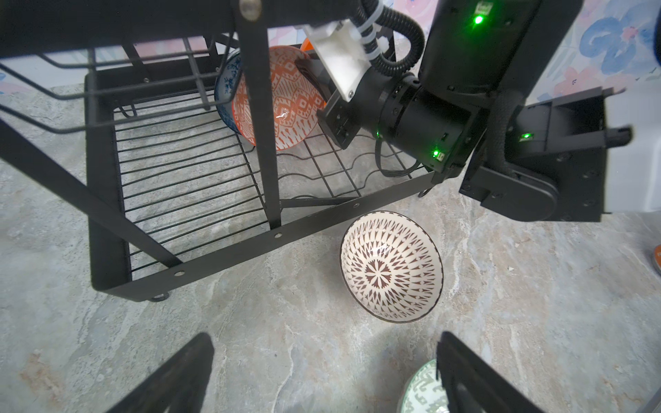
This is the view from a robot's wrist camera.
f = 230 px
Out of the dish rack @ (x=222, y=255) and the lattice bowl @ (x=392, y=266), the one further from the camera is the lattice bowl.
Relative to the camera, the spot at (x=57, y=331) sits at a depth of 9.0 in.
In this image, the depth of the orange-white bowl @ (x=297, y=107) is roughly 11.8 in.
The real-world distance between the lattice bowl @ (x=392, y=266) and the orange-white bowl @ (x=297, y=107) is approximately 8.9 in.
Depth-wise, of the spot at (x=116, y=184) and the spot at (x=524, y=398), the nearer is the spot at (x=524, y=398).
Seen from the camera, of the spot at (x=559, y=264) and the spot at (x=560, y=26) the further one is the spot at (x=559, y=264).
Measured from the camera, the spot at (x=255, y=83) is 4.2 in away.
